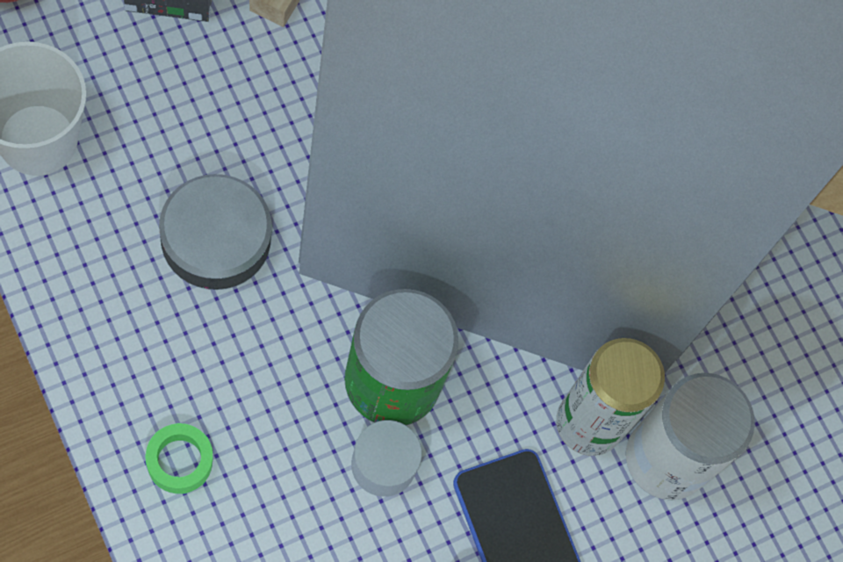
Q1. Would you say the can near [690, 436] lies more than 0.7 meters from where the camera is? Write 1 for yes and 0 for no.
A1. 1

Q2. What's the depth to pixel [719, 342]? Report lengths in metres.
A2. 1.30 meters

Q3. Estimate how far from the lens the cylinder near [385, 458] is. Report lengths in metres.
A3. 1.20 meters

